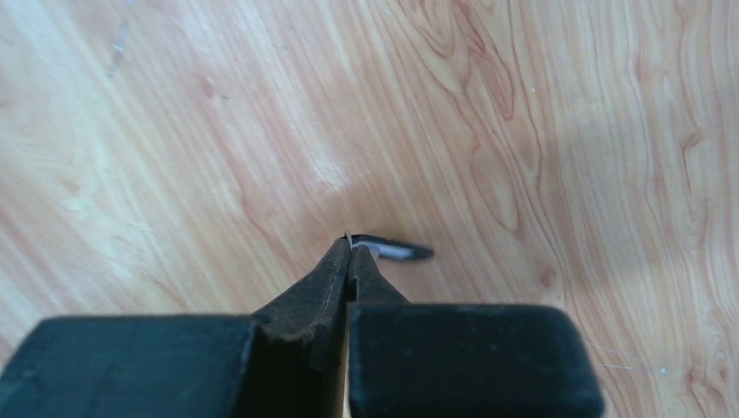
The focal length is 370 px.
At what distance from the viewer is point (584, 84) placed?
15.4 centimetres

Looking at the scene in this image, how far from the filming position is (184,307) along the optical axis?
0.664 ft

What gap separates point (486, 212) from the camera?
17.4 cm

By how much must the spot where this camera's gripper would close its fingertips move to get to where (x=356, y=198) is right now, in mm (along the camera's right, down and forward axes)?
(2, -22, 27)

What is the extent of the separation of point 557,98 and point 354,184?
0.311 ft

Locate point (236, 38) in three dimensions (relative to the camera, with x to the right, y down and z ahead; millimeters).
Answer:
(-55, -72, 159)

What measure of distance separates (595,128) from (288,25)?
13.8 centimetres

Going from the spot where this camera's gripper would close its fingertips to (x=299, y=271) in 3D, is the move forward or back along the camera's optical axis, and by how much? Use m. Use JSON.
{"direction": "forward", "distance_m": 0.041}

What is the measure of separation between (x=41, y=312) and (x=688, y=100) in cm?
34.0

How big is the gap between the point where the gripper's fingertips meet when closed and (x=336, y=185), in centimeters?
3.9

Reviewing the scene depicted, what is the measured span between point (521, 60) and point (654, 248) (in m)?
0.11

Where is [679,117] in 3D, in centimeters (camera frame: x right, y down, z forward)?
(13.2, -3.7, 15.5)

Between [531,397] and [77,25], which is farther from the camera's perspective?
[77,25]

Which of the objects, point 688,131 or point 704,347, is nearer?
point 688,131

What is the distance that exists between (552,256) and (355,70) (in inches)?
4.95

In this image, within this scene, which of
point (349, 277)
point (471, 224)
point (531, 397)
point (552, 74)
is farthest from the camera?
point (471, 224)

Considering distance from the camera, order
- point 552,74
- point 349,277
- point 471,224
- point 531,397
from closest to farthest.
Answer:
point 531,397, point 349,277, point 552,74, point 471,224

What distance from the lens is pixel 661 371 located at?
0.630 ft

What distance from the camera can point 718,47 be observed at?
147 millimetres

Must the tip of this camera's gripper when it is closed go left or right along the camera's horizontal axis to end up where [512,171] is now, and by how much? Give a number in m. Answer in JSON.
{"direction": "right", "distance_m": 0.072}

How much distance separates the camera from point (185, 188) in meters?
0.18

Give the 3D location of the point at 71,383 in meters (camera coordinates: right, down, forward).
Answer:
(-0.024, 0.014, 0.030)

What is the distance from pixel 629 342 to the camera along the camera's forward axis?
189 mm

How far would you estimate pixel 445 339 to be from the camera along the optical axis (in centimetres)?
3.2

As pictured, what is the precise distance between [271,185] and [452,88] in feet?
0.30

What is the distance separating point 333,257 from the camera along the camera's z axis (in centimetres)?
12.6

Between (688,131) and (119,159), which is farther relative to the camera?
(119,159)
